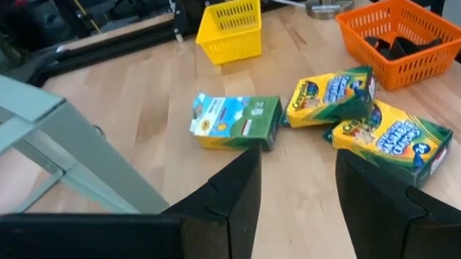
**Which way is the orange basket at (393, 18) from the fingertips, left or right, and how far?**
19 centimeters to the right

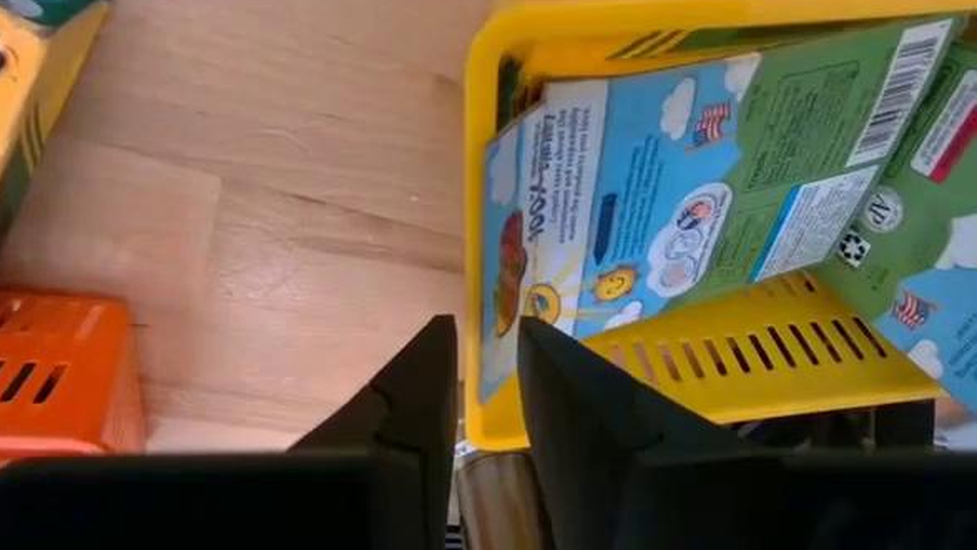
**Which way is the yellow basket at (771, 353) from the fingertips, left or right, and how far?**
8 centimeters to the right

